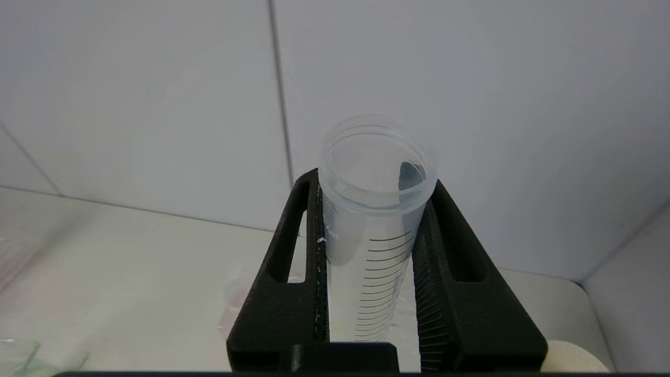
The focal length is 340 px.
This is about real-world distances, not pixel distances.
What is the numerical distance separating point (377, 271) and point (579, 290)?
436 mm

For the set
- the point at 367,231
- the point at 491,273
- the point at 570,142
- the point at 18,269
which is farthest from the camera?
the point at 18,269

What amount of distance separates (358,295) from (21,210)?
0.629 meters

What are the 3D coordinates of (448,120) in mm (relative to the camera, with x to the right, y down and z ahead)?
(105, -69, 323)

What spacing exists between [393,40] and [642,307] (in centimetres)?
36.9

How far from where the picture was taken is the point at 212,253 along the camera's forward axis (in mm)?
486

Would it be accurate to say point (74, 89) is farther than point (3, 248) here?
No

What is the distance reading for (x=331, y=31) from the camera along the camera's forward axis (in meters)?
0.285

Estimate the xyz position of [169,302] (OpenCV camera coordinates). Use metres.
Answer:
(-0.215, 0.140, 0.433)

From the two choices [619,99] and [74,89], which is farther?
[74,89]

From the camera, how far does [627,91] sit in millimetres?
276

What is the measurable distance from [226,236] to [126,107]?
21.7 centimetres

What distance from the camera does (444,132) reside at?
0.332 meters

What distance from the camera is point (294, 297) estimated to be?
107 mm

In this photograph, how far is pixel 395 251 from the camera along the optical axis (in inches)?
5.82

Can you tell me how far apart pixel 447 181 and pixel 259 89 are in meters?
0.221

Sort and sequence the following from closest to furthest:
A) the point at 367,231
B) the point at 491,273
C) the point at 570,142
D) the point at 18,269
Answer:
the point at 491,273 < the point at 367,231 < the point at 570,142 < the point at 18,269

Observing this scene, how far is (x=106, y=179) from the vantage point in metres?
0.481

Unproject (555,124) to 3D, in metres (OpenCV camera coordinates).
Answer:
(0.198, -0.062, 0.307)

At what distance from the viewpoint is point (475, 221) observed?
414 mm

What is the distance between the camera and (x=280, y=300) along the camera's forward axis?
106 millimetres

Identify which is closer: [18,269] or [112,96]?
[112,96]

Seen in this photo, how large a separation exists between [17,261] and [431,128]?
0.578m
